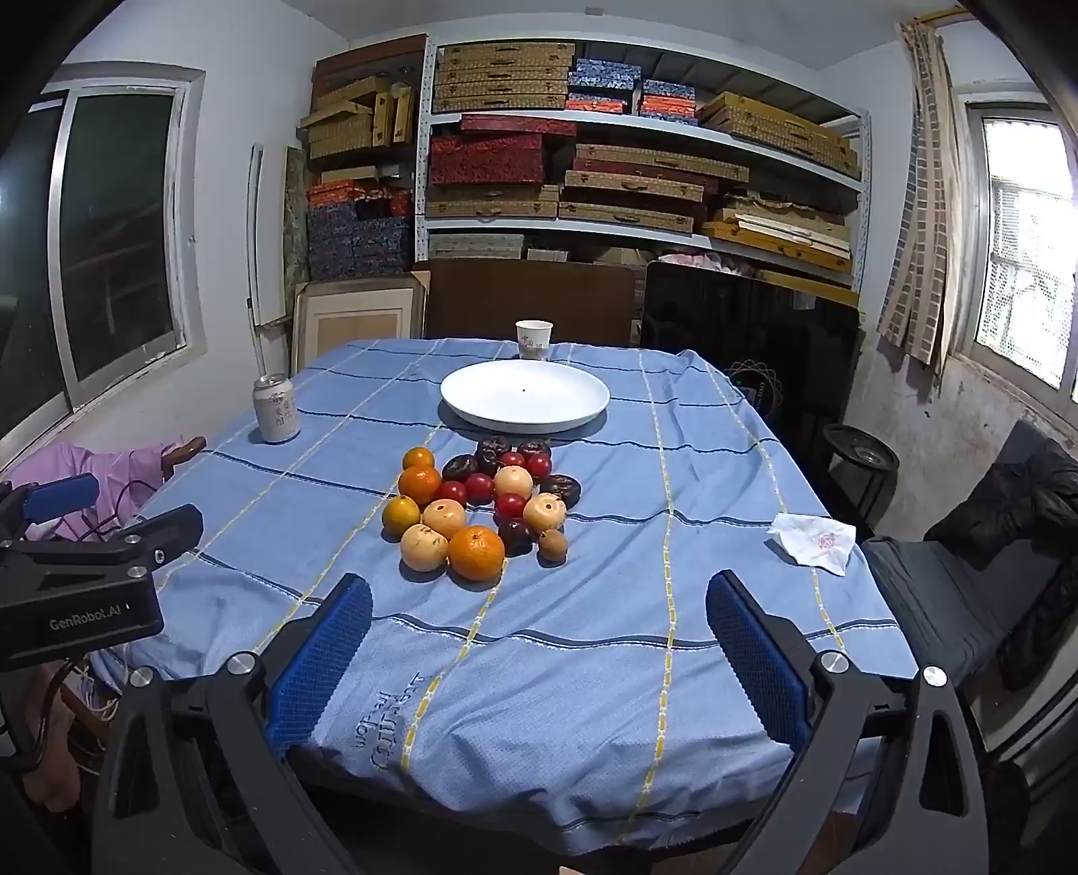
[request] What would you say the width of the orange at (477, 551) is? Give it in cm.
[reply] roughly 4.6 centimetres
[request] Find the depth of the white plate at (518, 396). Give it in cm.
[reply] roughly 66.3 centimetres
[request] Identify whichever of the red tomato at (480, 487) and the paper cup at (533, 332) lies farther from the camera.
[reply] the paper cup
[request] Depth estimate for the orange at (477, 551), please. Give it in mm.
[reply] roughly 322 millimetres
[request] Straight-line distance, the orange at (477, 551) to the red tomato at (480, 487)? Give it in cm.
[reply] roughly 11.2 centimetres
